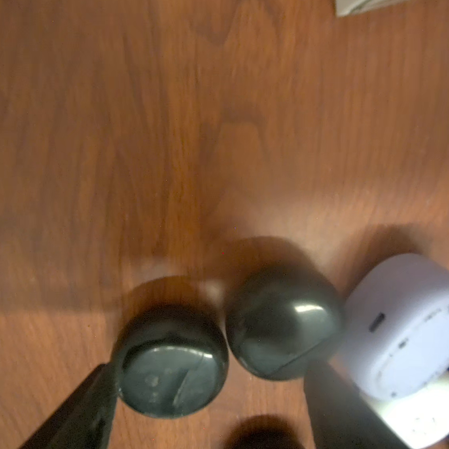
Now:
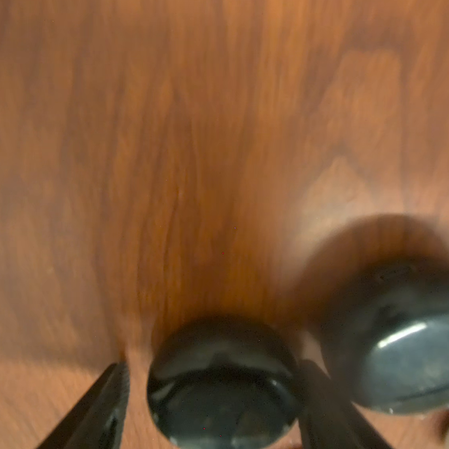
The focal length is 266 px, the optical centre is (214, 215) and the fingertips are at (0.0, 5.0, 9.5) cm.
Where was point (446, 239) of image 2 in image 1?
[315, 238]
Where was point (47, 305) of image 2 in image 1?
[30, 308]
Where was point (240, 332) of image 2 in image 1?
[182, 314]
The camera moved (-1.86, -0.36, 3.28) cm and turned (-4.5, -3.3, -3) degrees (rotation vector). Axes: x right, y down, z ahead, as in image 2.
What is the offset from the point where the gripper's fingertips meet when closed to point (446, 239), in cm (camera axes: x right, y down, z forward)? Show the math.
Match in image 1: (315, 238)
Lens distortion: small
Without the rotation = (315, 238) rotated by (4.5, 3.3, 3) degrees = (332, 223)
Disparity in x = 332 − 446 = -114 px
Pixels from centre = 332 − 214 = 118 px
Depth = (focal length × move right − pixels from centre × move ahead) / disparity = (266 × (-1.86) − 118 × 3.28) / (-114) = (-494.76 − 387.04) / (-114) = -881.8 / (-114) = 7.7 cm
Right of the camera = (x − centre x) × depth / focal length = (446 − 214) × 7.7 / 266 = 6.7 cm
Down from the camera = (y − centre y) × depth / focal length = (239 − 215) × 7.7 / 266 = 0.7 cm
Offset = (right, down, depth) − fingertips = (6.7, 0.7, 7.7) − (0.0, 5.0, 9.5) = (6.7, -4.3, -1.8) cm
Between the fingers? no
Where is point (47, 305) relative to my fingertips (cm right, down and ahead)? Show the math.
Match in image 1: (30, 308)
Lens distortion: small
Without the rotation = (30, 308) rotated by (4.5, 3.3, 3) degrees = (52, 274)
Disparity in y = 274 − 305 = -31 px
Pixels from centre = 274 − 215 = 59 px
Depth = (focal length × move down − pixels from centre × move ahead) / disparity = (266 × (-0.36) − 59 × 3.28) / (-31) = (-95.76 − 193.52) / (-31) = -289.28 / (-31) = 9.3 cm
Right of the camera ≈ -5.9 cm
Down from the camera ≈ 3.0 cm
Offset = (right, down, depth) − fingertips = (-5.9, 3.0, 9.3) − (0.0, 5.0, 9.5) = (-5.9, -2.0, -0.2) cm
Between the fingers? no
